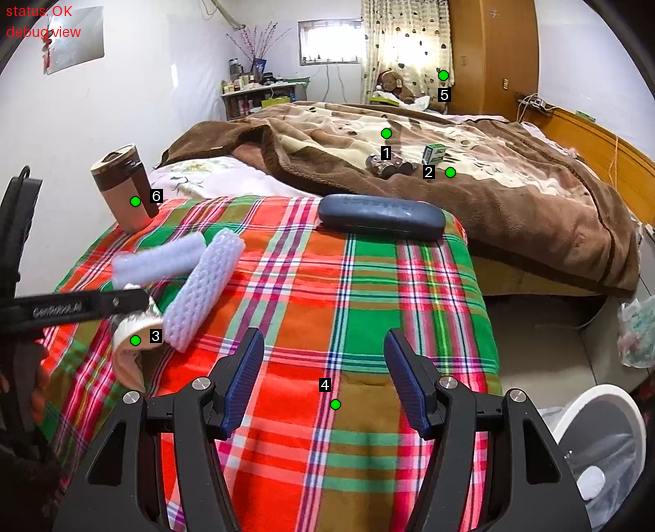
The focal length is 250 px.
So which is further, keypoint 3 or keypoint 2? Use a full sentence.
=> Of keypoint 3 and keypoint 2, the camera is farther from keypoint 2.
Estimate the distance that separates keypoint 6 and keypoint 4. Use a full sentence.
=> A string stretched from keypoint 6 to keypoint 4 would measure 38.7 cm.
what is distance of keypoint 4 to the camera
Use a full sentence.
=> Along the camera's viewing axis, keypoint 4 is 14.7 cm out.
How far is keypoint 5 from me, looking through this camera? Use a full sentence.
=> From the lens, keypoint 5 is about 162.6 cm away.
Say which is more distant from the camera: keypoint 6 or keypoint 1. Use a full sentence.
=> When keypoint 6 and keypoint 1 are compared by camera distance, the farther is keypoint 1.
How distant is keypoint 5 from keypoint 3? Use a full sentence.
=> The distance separating keypoint 3 and keypoint 5 is roughly 274.1 cm.
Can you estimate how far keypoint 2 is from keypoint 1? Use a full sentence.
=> From keypoint 1 to keypoint 2 it is 41.1 cm.
